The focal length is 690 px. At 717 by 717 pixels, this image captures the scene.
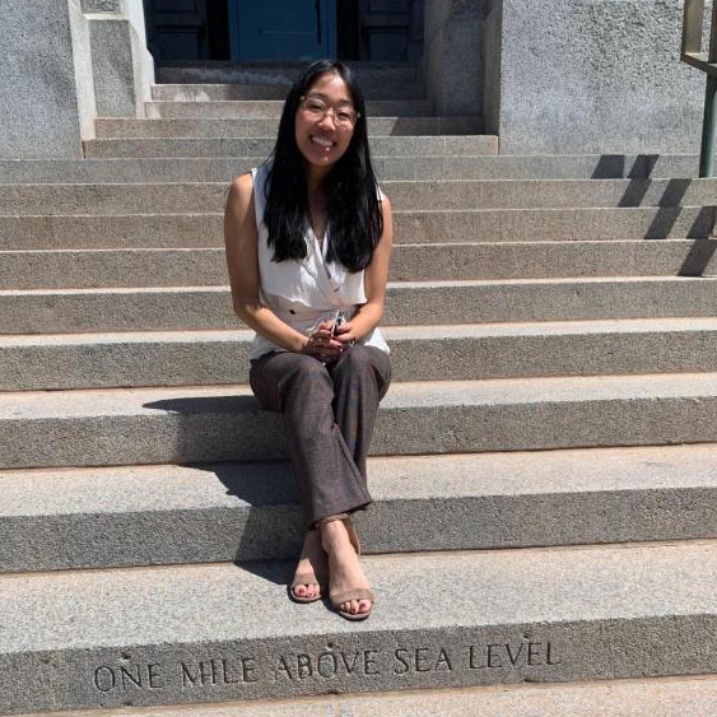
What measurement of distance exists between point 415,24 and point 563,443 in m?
7.17

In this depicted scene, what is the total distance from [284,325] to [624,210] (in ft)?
7.61

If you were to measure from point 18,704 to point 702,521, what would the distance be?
223 centimetres

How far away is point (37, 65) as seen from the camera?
176 inches

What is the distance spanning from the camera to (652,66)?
192 inches

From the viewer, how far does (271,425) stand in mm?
2606

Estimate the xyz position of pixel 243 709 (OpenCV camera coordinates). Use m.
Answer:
(-0.33, 1.00, 1.98)

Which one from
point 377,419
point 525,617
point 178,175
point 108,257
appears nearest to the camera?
point 525,617

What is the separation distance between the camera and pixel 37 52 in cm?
444

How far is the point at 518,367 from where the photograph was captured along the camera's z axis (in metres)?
2.99

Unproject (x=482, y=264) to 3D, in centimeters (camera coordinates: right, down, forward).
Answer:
(63, -48, 351)

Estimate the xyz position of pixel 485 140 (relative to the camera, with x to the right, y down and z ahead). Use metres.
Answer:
(0.89, -1.53, 4.86)

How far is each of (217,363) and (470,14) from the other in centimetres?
385

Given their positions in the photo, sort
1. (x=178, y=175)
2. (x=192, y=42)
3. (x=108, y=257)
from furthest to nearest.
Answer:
(x=192, y=42) > (x=178, y=175) > (x=108, y=257)

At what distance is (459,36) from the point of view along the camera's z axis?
5304mm

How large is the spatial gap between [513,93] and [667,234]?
169cm

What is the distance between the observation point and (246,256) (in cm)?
234

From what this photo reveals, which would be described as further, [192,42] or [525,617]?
[192,42]

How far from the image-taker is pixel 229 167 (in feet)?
13.6

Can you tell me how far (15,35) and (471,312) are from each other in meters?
3.46

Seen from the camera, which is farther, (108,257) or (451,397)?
(108,257)

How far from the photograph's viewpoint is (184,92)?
5.71 metres

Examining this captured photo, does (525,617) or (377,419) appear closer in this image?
(525,617)
